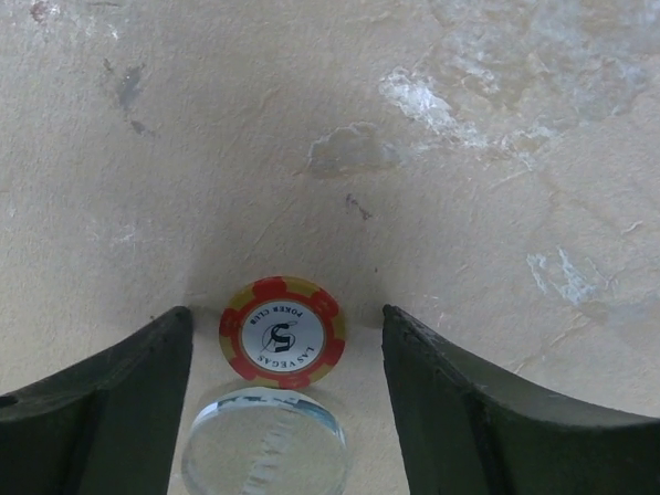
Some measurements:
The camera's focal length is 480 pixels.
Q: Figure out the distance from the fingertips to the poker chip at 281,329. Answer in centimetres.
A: 0.5
